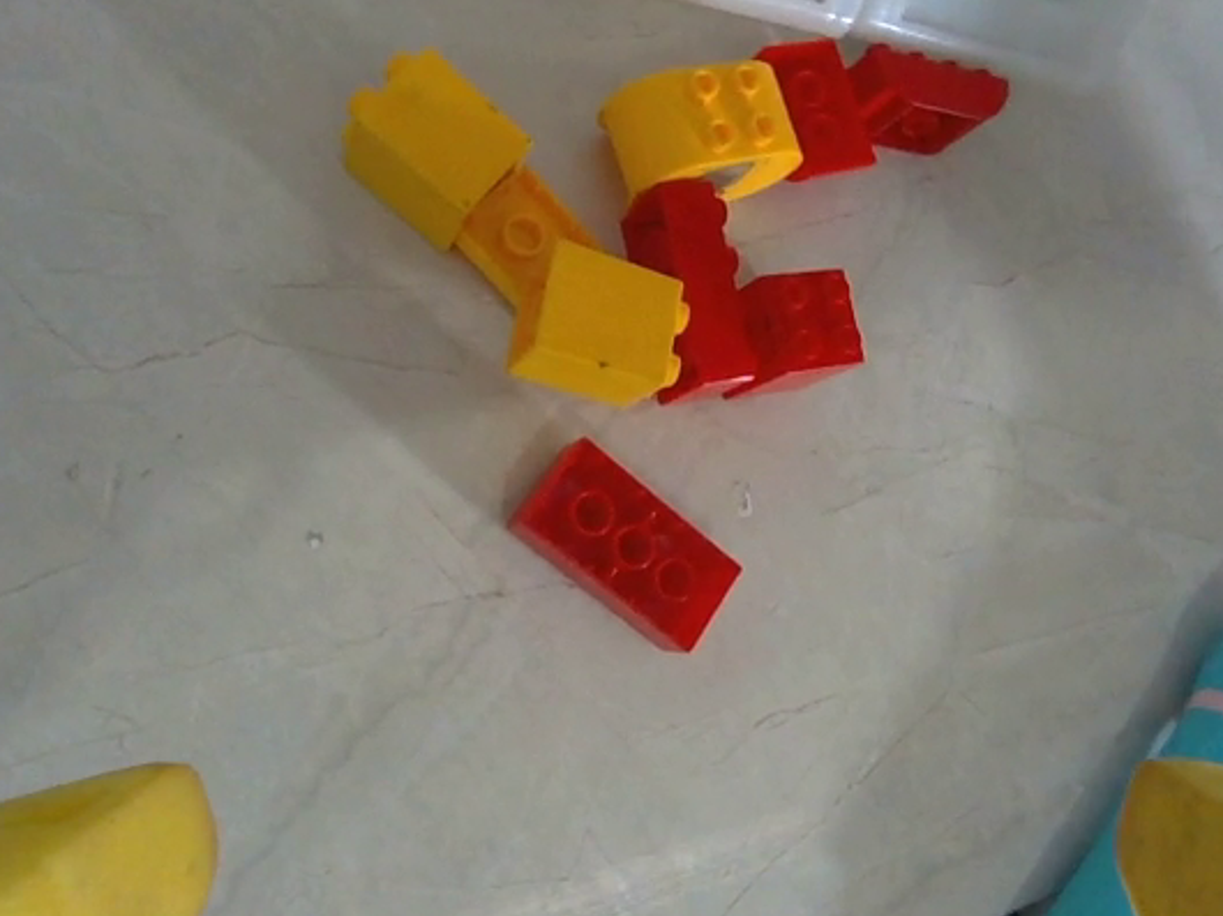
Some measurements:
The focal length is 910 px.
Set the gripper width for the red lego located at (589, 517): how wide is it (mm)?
Looks like 33 millimeters.
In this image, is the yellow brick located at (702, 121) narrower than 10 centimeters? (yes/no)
Yes
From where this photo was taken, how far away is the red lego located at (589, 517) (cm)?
Depth: 26.1 centimeters.
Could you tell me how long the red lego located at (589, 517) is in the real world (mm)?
My estimate is 64 millimeters.
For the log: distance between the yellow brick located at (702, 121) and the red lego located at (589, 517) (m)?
0.125 meters or so.
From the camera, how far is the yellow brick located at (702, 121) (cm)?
That's 27.4 centimeters.
